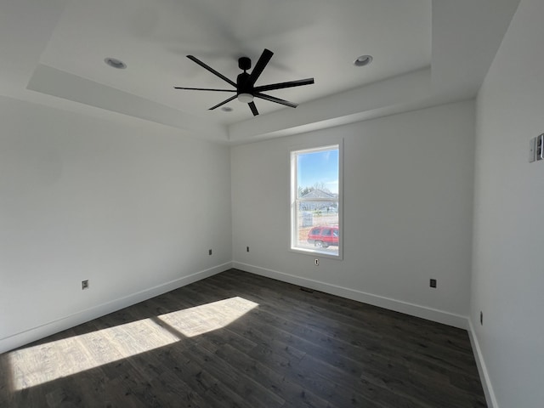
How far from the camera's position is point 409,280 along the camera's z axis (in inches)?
110

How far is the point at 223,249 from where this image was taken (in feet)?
15.0

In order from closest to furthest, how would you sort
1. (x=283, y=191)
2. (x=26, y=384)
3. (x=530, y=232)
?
(x=530, y=232)
(x=26, y=384)
(x=283, y=191)

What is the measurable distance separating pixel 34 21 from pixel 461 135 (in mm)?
3715

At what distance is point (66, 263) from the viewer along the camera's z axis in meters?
2.64

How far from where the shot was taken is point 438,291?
2.63 metres

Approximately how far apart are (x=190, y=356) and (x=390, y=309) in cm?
245

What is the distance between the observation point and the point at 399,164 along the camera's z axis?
2826 mm

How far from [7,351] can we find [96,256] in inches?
43.0

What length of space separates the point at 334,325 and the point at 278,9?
119 inches

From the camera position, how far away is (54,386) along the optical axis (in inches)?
71.4

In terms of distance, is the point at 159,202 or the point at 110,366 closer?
the point at 110,366

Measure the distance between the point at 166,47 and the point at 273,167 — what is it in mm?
2383

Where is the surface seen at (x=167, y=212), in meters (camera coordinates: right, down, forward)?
(-1.69, 0.14, 3.62)

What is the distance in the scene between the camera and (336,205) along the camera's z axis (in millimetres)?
3451

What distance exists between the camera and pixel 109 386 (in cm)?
181

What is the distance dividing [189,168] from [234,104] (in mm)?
1409

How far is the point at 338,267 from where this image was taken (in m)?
3.35

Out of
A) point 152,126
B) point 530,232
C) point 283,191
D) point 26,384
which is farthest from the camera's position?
point 283,191

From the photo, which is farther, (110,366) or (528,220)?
(110,366)

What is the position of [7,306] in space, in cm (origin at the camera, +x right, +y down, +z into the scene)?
(-267, 103, 227)

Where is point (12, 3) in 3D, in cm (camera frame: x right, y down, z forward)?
(-143, -110, 124)

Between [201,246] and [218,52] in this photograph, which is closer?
[218,52]
